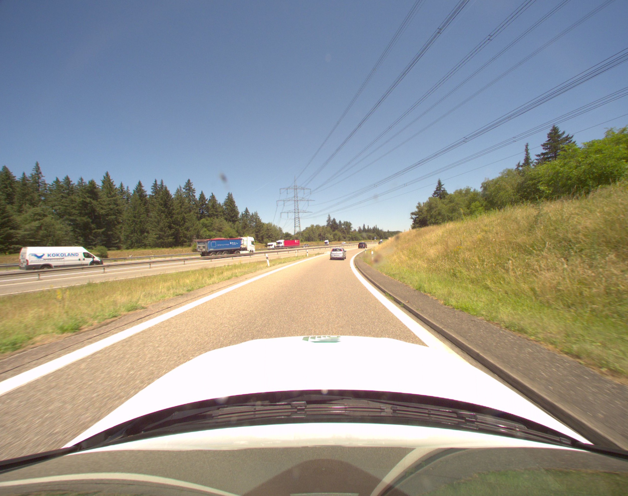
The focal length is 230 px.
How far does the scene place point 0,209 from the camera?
6364 cm

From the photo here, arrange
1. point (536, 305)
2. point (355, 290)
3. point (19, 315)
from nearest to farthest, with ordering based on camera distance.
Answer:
point (536, 305)
point (19, 315)
point (355, 290)

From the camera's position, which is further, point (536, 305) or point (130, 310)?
point (130, 310)

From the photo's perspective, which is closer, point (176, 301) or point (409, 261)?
point (176, 301)

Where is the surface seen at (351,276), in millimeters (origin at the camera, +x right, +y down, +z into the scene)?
(1851, 1651, 13265)

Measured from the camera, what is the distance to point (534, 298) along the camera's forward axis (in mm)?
5290

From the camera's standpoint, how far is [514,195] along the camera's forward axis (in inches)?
1932

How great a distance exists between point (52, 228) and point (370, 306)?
4159 inches

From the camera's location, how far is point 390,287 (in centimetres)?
853

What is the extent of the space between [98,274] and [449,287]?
2924cm

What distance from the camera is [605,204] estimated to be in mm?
7182

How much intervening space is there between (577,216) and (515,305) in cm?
575

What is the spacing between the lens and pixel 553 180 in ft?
45.4

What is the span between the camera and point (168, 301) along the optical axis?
6872 mm

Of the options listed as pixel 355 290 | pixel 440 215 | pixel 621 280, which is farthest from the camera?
pixel 440 215

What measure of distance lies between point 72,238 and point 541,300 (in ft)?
378

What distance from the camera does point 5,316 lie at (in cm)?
542

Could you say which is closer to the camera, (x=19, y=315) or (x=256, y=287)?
(x=19, y=315)

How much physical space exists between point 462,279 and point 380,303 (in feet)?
11.3

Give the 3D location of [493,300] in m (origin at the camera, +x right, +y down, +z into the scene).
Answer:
(4.19, 1.28, 5.62)

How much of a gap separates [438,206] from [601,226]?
70.6 meters

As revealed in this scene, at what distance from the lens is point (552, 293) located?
205 inches

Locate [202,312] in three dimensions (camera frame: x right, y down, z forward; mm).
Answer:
(-2764, 1563, 5622)
